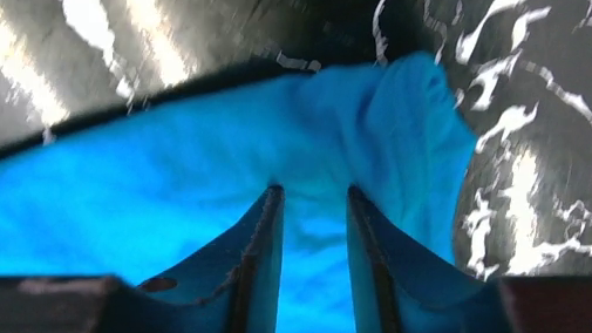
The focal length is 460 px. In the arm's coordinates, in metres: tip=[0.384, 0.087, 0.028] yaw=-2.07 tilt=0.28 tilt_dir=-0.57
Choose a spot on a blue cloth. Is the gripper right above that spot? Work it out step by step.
Blue cloth: at (124, 196)
Where the gripper would land: (313, 189)
Gap right in the image ~ -0.064 m
Gap up in the image ~ 0.000 m
Image right, in the arm's axes = (cos(yaw), sin(yaw)) = (cos(-2.07), sin(-2.07)) = (-0.479, -0.878)
Image up, in the arm's axes = (-sin(yaw), cos(yaw)) = (0.878, -0.479)
Move = gap right * image right + gap up * image up = -0.064 * (-0.479, -0.878) + 0.000 * (0.878, -0.479) = (0.031, 0.056) m
Goal = tip + move = (0.384, 0.087) + (0.031, 0.056) = (0.415, 0.143) m
Distance to move = sqrt(0.031**2 + 0.056**2) = 0.064 m
Lined up (within 0.02 m)? 0.064 >= 0.02, so no
